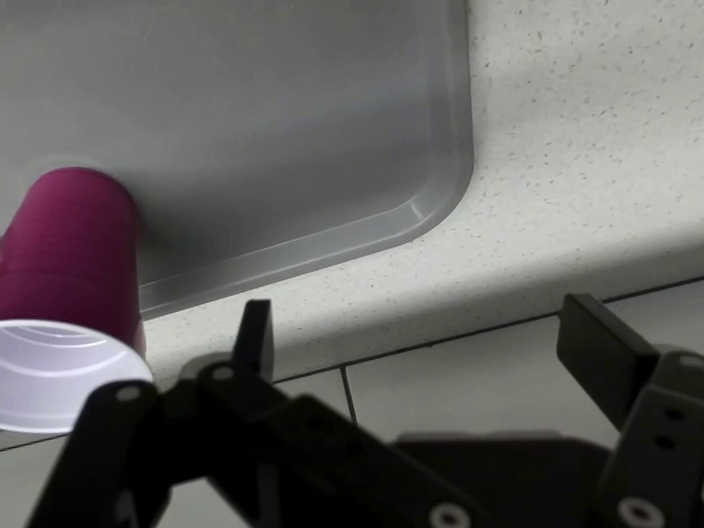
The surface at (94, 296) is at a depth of 0.224 meters.
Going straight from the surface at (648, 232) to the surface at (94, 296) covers 0.408 meters.
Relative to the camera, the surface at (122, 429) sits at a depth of 0.094 meters.
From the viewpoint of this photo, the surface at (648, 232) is 0.440 meters away.
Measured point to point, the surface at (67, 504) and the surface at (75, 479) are 0.005 meters apart.
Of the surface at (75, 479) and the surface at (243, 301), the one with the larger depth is the surface at (243, 301).
